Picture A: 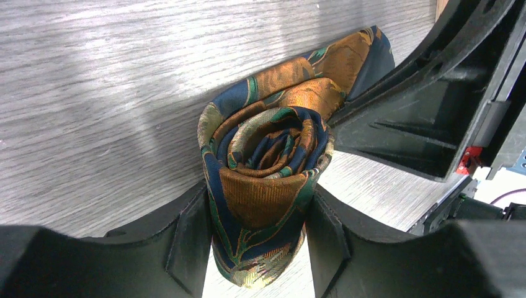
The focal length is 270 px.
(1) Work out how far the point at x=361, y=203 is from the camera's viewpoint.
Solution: About 282 mm from the camera.
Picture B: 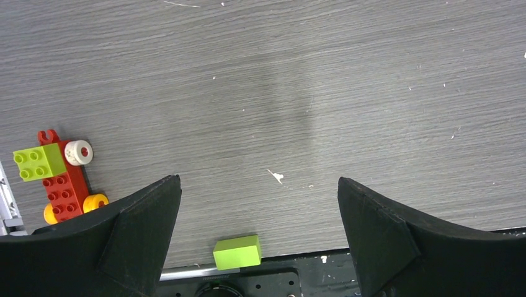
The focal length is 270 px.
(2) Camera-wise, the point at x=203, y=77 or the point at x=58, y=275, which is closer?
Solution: The point at x=58, y=275 is the nearer one.
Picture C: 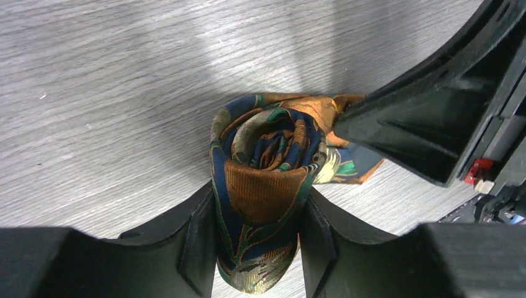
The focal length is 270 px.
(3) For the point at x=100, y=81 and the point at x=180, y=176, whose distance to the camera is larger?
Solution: The point at x=180, y=176 is the farther one.
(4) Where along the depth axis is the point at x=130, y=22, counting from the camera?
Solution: 130 mm from the camera.
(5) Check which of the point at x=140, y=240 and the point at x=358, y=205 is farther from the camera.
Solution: It would be the point at x=358, y=205.
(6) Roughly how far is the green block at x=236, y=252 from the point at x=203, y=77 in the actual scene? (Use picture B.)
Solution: They're about 194 mm apart.
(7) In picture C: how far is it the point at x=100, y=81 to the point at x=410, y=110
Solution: About 168 mm.
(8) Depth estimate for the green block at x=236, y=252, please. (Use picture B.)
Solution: The depth is 297 mm.
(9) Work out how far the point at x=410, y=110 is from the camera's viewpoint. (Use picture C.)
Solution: Around 153 mm.
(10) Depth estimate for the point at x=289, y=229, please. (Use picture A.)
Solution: I'd say 113 mm.
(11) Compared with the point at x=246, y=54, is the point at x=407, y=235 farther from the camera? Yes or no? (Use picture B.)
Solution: no
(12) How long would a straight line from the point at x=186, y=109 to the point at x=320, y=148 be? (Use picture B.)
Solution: Around 152 mm.
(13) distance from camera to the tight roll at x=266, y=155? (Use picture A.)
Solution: Roughly 124 mm.
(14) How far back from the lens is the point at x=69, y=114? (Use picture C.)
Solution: It's roughly 135 mm from the lens.
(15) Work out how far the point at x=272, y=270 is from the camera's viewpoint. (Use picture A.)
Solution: The depth is 121 mm.
